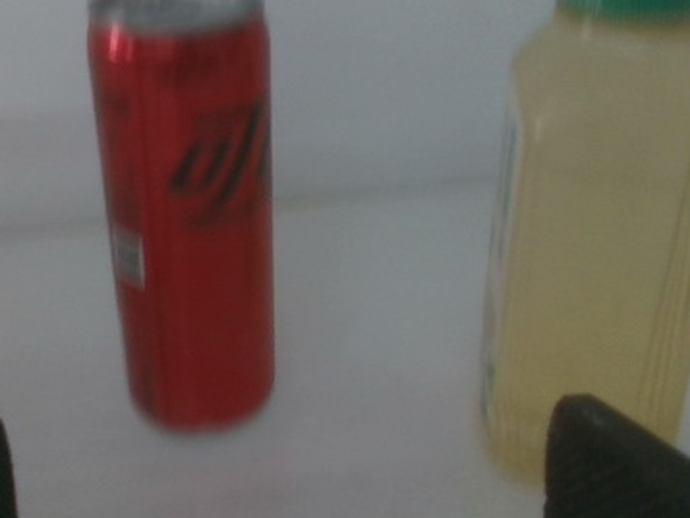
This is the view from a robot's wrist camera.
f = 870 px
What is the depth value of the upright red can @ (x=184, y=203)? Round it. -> 27 cm.
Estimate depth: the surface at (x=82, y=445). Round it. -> 31 cm.
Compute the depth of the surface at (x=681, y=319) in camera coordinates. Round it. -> 27 cm.
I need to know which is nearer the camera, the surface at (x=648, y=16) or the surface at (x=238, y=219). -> The surface at (x=648, y=16).
